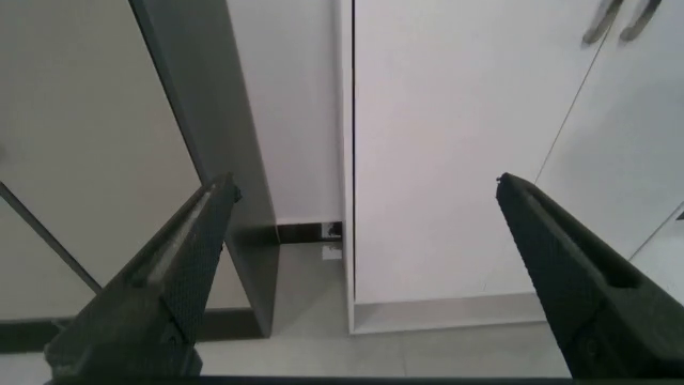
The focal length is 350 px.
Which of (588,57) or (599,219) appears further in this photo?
(599,219)

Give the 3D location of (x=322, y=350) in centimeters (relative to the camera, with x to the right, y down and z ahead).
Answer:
(-3.7, 29.5, 67.3)

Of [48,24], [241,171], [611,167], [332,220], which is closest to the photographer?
[48,24]

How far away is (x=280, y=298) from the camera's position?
2.344ft

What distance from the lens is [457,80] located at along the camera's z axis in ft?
1.055

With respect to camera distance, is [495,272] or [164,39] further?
[495,272]

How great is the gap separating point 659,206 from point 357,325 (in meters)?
0.505

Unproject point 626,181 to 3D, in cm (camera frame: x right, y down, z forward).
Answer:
(34.8, -2.0, 42.1)

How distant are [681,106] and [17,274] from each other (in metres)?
0.848

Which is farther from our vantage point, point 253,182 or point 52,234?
point 253,182

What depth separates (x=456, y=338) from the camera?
26.85 inches

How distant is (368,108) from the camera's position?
338mm

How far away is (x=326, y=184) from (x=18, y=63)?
467mm

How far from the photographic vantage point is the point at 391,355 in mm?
672

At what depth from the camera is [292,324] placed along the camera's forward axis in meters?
0.688

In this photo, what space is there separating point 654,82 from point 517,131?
12.9cm

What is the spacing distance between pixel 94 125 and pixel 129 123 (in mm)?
36

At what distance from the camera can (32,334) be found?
0.624m

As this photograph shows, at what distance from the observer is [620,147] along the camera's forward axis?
0.385m

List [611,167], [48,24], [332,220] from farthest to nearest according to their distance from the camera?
[332,220], [611,167], [48,24]

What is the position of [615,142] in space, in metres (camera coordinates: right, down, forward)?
(0.302, -0.060, 0.381)

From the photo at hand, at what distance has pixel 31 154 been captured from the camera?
0.362 m

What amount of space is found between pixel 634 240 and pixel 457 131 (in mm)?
362
